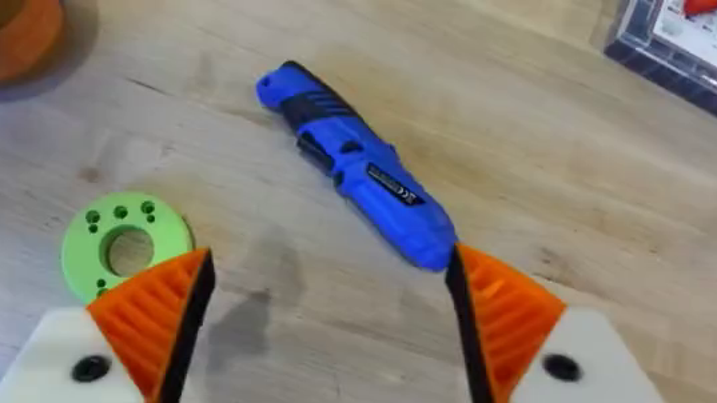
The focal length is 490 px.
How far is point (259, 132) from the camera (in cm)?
40.4
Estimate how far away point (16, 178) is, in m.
0.370
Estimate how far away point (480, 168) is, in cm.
42.5
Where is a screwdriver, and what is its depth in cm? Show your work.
Position in the image: (354, 168)
Opposite edges: (337, 190), (386, 143)
Size in pixels = sqrt((386 - 337)^2 + (190 - 143)^2) = 68 px
Physical size ≈ 5.2 cm
Distance from the camera = focal length * physical size / size in pixels = 490 * 5.2 / 68 = 37.5 cm
